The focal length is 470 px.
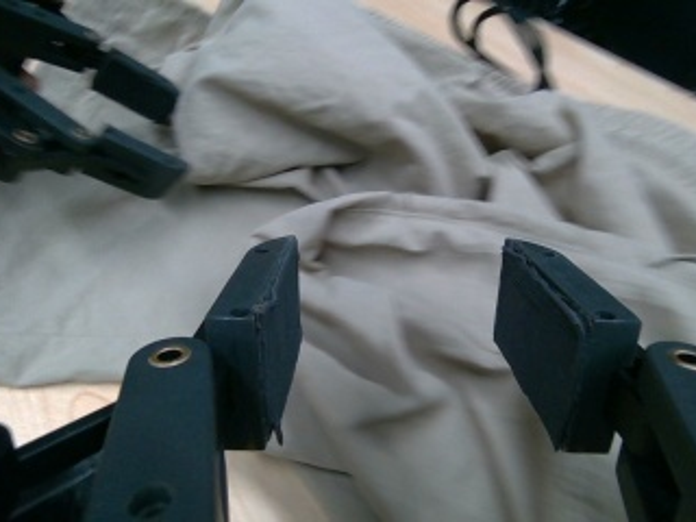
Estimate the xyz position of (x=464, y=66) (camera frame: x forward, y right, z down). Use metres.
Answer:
(0.299, 0.075, -0.125)

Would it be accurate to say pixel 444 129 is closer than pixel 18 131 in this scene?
No

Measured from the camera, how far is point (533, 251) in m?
0.097

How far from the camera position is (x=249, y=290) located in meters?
0.081

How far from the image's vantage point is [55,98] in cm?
27.1

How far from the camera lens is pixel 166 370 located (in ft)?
0.215

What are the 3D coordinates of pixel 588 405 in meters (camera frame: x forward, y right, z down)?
(0.075, 0.039, 0.023)

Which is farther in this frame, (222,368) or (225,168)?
(225,168)

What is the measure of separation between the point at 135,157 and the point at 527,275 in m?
0.167

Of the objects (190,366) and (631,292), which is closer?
(190,366)

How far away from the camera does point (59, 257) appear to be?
0.209 meters

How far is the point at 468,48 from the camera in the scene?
1.213 feet

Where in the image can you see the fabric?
[394,336]

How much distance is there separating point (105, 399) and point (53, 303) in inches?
1.97

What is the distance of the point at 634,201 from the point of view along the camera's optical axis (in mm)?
247

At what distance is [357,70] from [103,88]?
12.4cm

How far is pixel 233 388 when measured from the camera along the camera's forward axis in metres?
0.076

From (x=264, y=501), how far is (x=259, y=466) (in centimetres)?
1.2
